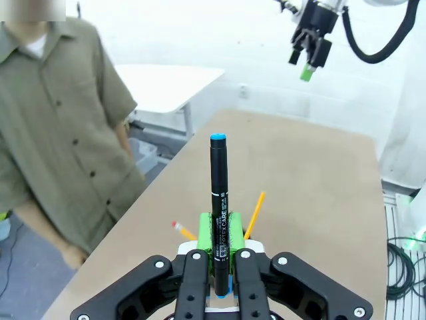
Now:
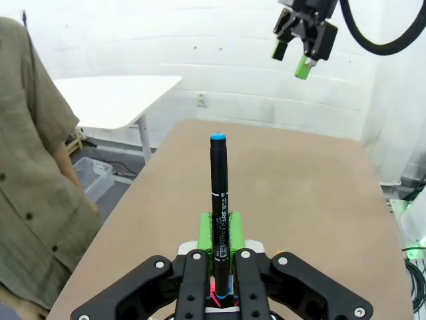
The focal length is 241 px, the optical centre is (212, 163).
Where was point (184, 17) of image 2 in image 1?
[228, 14]
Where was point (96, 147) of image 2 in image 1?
[143, 129]
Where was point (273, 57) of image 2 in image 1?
[289, 61]
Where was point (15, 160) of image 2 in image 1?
[86, 130]
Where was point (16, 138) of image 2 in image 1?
[88, 114]
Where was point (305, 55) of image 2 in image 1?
[308, 62]
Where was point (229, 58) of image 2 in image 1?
[270, 54]
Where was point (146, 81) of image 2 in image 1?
[192, 73]
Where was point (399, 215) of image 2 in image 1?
[402, 208]
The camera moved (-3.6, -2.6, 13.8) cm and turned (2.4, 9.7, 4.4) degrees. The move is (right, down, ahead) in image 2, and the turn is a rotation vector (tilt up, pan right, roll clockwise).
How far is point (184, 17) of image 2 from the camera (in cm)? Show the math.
Same point in image 1: (228, 14)
Lens distortion: too large to triangulate
Depth by eye: about 135.9 cm
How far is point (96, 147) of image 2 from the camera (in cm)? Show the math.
Same point in image 1: (143, 129)
Lens distortion: too large to triangulate
Depth by eye: about 214.4 cm
